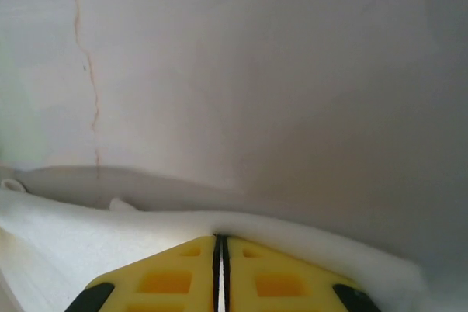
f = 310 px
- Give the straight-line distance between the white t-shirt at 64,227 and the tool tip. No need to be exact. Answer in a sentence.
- Right now, the white t-shirt at 64,227 is 10 cm from the gripper tips.
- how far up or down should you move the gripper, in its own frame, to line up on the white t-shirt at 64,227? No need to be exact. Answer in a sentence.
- The gripper's vertical error to the white t-shirt at 64,227, expressed in its own frame, is 4 cm down.
